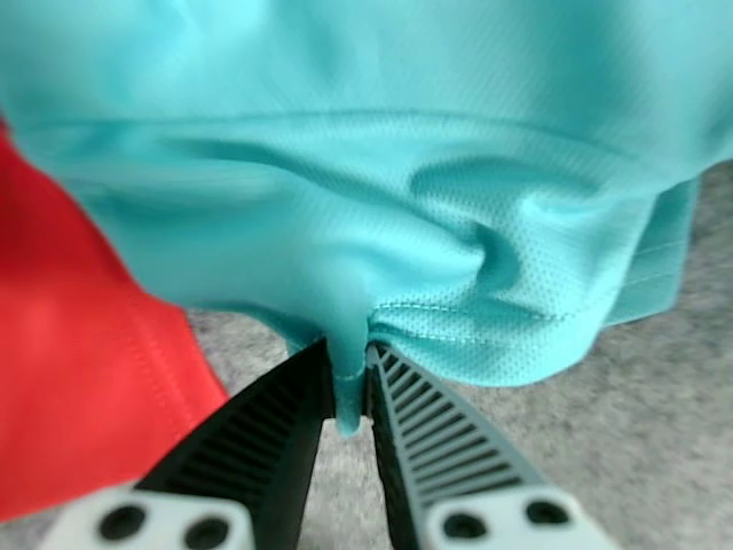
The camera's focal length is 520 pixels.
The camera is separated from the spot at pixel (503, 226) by 117 mm.
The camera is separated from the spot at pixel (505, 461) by 86 mm.
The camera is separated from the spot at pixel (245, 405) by 103 mm.
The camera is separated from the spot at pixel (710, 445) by 147 mm.
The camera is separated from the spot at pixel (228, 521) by 71 mm.
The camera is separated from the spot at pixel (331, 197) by 120 mm.
